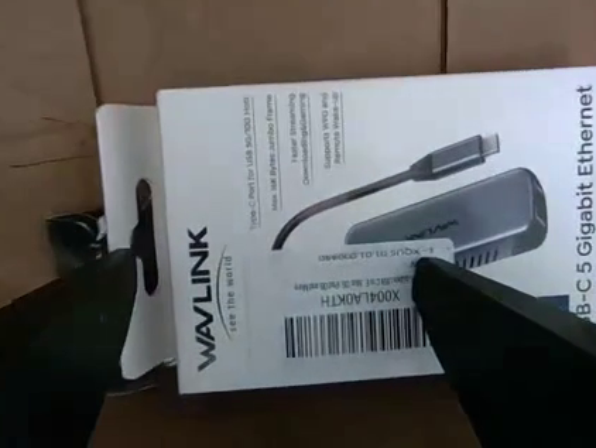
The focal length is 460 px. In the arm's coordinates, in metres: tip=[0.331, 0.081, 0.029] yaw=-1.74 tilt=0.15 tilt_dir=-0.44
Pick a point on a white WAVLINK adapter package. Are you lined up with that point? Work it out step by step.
White WAVLINK adapter package: pixel (373, 222)
Where the gripper would land: (277, 278)
Offset right in the image ≈ 0.023 m
Offset up in the image ≈ 0.014 m
Image right, in the arm's axes = (cos(yaw), sin(yaw)) = (cos(-1.74), sin(-1.74)) = (-0.168, -0.986)
Image up, in the arm's axes = (-sin(yaw), cos(yaw)) = (0.986, -0.168)
Move = offset right × image right + offset up × image up = 0.023 × (-0.168, -0.986) + 0.014 × (0.986, -0.168) = (0.010, -0.025) m
Goal = tip + move = (0.331, 0.081) + (0.010, -0.025) = (0.341, 0.056) m
Distance to move = √(0.010² + (-0.025)²) = 0.027 m
Lined up (within 0.02 m)? 0.027 ≥ 0.02, so no
